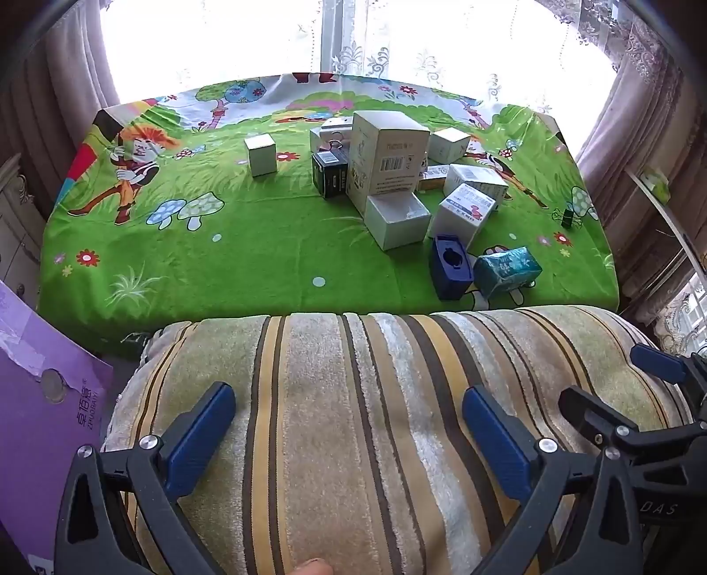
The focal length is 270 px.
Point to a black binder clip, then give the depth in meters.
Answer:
[568,219], 0.292 meters

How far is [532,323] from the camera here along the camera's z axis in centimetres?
14.7

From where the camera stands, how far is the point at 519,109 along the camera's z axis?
1.267 ft

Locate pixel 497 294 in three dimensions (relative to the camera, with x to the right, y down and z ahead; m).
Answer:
(0.129, -0.010, 0.212)

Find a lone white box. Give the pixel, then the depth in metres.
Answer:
(261,155), 0.274 metres

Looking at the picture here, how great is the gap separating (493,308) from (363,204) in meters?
0.152

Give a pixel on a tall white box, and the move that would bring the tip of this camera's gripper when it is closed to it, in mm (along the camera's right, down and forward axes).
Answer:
(389,155), offset (34, -157, 66)

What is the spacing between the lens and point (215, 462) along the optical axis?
8.3cm

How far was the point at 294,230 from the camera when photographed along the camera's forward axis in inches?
9.58

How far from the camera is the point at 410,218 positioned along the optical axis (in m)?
0.213

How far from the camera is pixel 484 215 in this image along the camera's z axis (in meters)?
0.217

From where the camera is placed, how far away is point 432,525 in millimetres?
67

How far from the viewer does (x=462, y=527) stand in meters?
0.065

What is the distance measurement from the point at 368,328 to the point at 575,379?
0.416ft

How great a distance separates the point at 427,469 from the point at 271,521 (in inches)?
2.33

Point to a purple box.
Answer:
(40, 398)

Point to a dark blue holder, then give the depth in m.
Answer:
(451, 268), 0.200 m

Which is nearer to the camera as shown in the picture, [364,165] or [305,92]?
[364,165]

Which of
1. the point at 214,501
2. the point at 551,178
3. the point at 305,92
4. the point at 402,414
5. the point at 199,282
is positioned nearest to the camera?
the point at 214,501

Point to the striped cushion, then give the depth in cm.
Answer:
[354, 420], 10.1 cm

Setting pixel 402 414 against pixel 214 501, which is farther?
pixel 402 414

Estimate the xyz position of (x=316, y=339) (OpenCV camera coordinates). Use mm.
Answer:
(-16, 16, 133)

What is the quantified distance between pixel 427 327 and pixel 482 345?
1.24 inches
